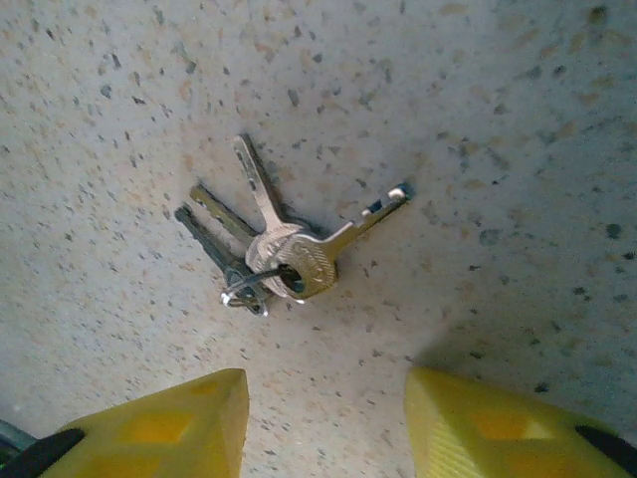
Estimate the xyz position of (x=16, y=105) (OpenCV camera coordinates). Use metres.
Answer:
(-0.097, -0.044, 0.123)

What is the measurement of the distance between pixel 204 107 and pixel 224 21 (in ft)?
0.061

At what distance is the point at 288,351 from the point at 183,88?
7.3 centimetres

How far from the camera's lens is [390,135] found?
0.228ft

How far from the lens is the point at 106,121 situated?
0.347ft

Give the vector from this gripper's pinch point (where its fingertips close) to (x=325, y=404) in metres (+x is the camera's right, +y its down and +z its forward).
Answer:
(0.000, 0.013, 0.021)

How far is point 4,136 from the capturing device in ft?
0.446

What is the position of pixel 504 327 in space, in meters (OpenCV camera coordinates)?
(0.036, 0.016, 0.075)

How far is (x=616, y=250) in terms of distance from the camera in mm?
60

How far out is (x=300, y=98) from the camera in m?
0.075

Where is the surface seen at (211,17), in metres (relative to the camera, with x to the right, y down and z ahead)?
(-0.021, -0.044, 0.076)

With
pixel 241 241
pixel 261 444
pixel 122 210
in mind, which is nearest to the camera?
pixel 241 241

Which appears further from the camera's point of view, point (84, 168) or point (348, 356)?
point (84, 168)

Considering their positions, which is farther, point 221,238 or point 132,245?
point 132,245

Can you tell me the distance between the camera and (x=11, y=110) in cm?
12.6

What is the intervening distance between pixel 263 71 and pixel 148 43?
31 mm

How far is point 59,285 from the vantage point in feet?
0.559

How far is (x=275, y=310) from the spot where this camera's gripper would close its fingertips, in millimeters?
25

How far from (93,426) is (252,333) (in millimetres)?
54

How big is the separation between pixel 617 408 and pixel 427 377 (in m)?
0.034

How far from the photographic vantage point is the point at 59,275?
16.6cm

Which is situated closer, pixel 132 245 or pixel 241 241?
pixel 241 241

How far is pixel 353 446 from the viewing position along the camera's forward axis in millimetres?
117

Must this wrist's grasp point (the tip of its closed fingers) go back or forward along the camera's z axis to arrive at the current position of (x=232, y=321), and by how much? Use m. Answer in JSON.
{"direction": "forward", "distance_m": 0.025}

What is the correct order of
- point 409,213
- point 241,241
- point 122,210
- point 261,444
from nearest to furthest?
point 409,213 → point 241,241 → point 122,210 → point 261,444

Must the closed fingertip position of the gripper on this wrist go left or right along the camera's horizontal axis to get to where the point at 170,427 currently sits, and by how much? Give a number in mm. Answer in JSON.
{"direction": "left", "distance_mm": 29}

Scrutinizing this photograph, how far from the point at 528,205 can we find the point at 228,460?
74mm
